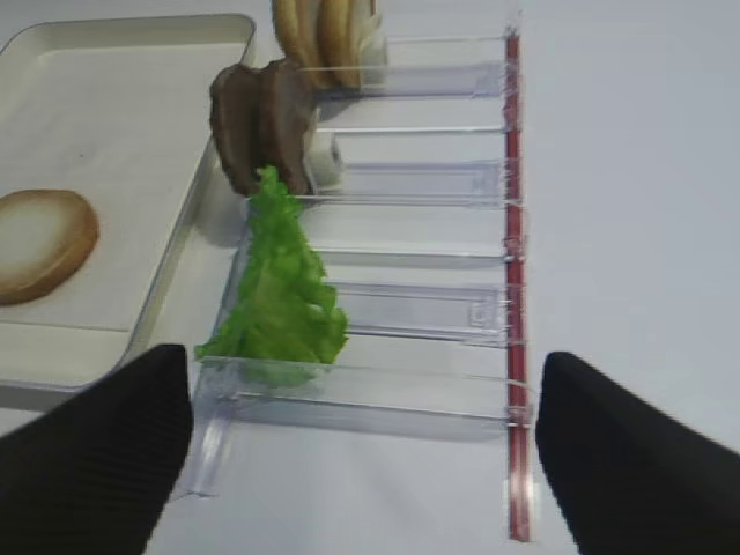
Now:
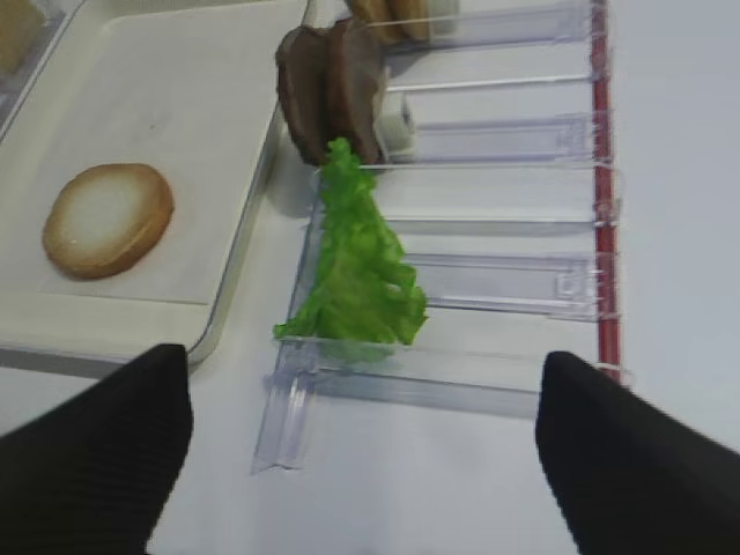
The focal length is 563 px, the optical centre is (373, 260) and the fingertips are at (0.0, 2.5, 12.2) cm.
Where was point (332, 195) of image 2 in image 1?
[259, 220]
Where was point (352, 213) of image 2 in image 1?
[277, 236]
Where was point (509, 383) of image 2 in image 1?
[427, 405]
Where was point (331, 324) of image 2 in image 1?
[254, 347]
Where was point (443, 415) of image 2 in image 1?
[363, 439]
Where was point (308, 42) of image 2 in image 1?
[242, 79]
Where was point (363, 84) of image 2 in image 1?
[294, 121]
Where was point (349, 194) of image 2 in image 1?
[275, 217]
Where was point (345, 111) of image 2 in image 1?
[275, 144]
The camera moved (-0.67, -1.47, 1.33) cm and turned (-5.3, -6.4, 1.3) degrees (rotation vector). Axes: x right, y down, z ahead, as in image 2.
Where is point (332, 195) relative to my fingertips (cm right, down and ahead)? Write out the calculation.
Match in image 1: (259, 220)
Lens distortion: small
Corrected for the turn = (259, 220) rotated by (5.3, 6.4, -1.3) degrees = (321, 170)
Shift in y = 170 − 195 = -25 px
Pixels from centre = 170 − 260 = -90 px
Depth = (focal length × move down − pixels from centre × move ahead) ÷ shift = (563 × (-1.47) − (-90) × 1.33) ÷ (-25) = (-827.61 − (-119.7)) ÷ (-25) = -707.91 ÷ (-25) = 28.3 cm
Right of the camera = (x − centre x) × depth ÷ focal length = (332 − 373) × 28.3 ÷ 563 = -2.1 cm
Down from the camera = (y − centre y) × depth ÷ focal length = (195 − 260) × 28.3 ÷ 563 = -3.3 cm
Offset = (right, down, depth) − fingertips = (-2.1, -3.3, 28.3) − (0.0, 2.5, 12.2) = (-2.1, -5.8, 16.1) cm
If I closed now, would that point be between the fingertips? no
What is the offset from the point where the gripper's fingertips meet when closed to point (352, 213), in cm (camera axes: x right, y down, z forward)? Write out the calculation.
Match in image 1: (277, 236)
Lens distortion: small
Corrected for the turn = (277, 236) rotated by (5.3, 6.4, -1.3) degrees = (339, 186)
Shift in y = 186 − 213 = -27 px
Pixels from centre = 186 − 260 = -74 px
Depth = (focal length × move down − pixels from centre × move ahead) ÷ shift = (563 × (-1.47) − (-74) × 1.33) ÷ (-27) = (-827.61 − (-98.42)) ÷ (-27) = -729.19 ÷ (-27) = 27.0 cm
Right of the camera = (x − centre x) × depth ÷ focal length = (352 − 373) × 27.0 ÷ 563 = -1.0 cm
Down from the camera = (y − centre y) × depth ÷ focal length = (213 − 260) × 27.0 ÷ 563 = -2.3 cm
Offset = (right, down, depth) − fingertips = (-1.0, -2.3, 27.0) − (0.0, 2.5, 12.2) = (-1.0, -4.8, 14.8) cm
If I closed now, would that point be between the fingertips? no
